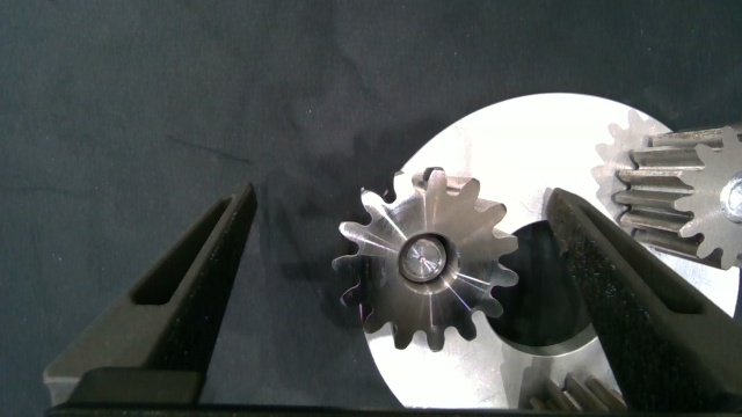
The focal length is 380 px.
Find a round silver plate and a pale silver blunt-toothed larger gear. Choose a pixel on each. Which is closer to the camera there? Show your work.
Round silver plate: at (522, 144), depth ≈ 12.9 cm
Pale silver blunt-toothed larger gear: at (426, 270), depth ≈ 10.4 cm
Compare the depths: 10.4 < 12.9
Answer: pale silver blunt-toothed larger gear
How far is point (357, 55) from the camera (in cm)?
13.2
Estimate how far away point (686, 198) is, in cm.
10.8
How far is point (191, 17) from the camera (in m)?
0.13
